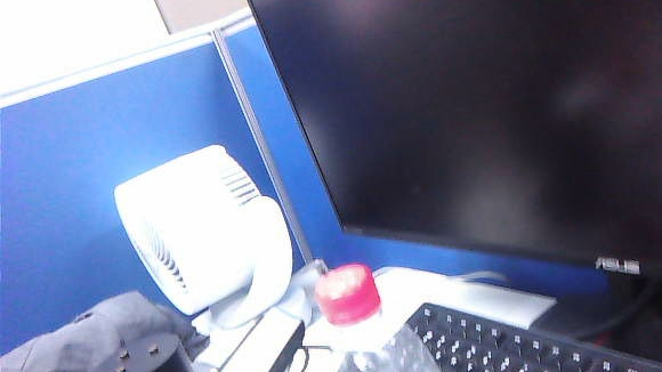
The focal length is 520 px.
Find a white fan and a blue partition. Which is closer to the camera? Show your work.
White fan: pixel (211, 234), depth ≈ 66.1 cm
Blue partition: pixel (104, 171), depth ≈ 76.3 cm
Comparison: 66.1 < 76.3
Answer: white fan
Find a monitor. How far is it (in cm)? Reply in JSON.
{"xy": [616, 263], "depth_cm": 35.9}
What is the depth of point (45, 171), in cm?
71.3
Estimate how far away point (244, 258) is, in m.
0.692
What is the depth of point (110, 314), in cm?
63.8
